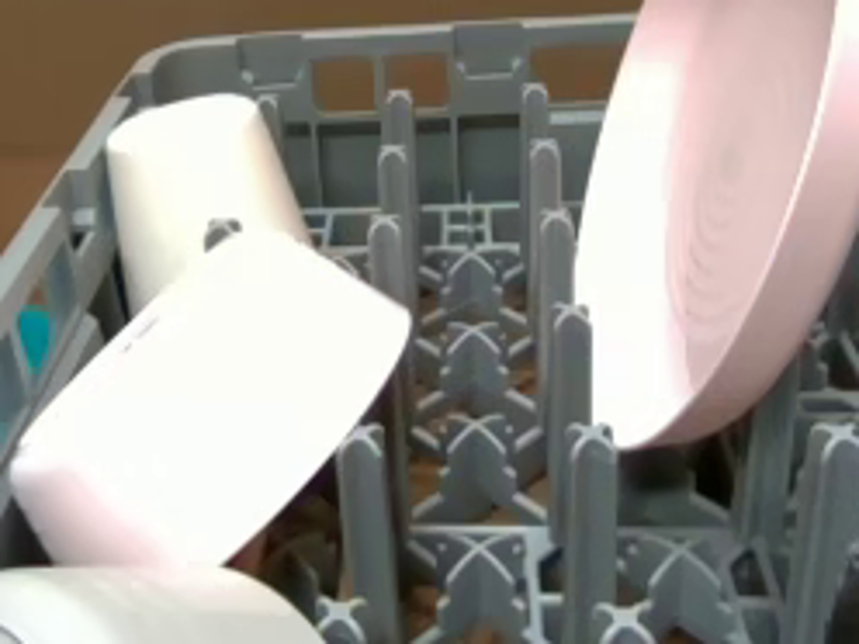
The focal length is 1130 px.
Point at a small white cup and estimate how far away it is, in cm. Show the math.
Pixel: (195, 164)
Edges: (118, 219), (278, 160)
Size in the image = sqrt((278 - 118)**2 + (219 - 160)**2) = 171 px
Physical size ~ 5.8 cm
Depth = focal length * physical size / size in the image = 1130 * 5.8 / 171 = 38.3 cm
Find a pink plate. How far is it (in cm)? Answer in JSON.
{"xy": [756, 84], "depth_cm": 34.2}
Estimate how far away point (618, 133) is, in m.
0.402
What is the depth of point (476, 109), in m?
0.493
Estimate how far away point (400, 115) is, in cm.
47.2
